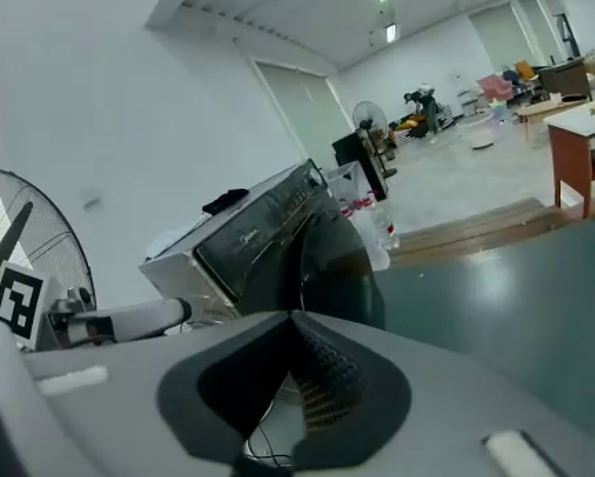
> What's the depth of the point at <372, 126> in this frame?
3.41m
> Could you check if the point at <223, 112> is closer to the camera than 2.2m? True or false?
true
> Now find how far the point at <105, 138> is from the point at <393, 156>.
5.20m
